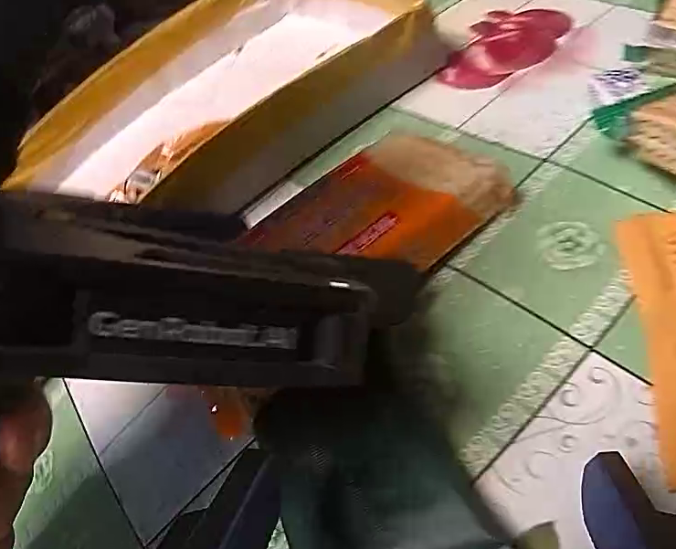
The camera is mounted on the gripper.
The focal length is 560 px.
Is the spot at (601,267) nearer to the camera than the spot at (237,544), or the other way round? Use a full sentence.

Of the spot at (237,544) and the spot at (601,267), nearest the camera position is the spot at (237,544).

Measure the spot at (587,341) to the spot at (601,267), straight line. [mm] Use a full sentence.

The spot at (587,341) and the spot at (601,267) sit about 27 mm from each other.

What depth does the camera see the spot at (587,341) at? [mm] Use a full sentence.

The spot at (587,341) sits 144 mm from the camera.

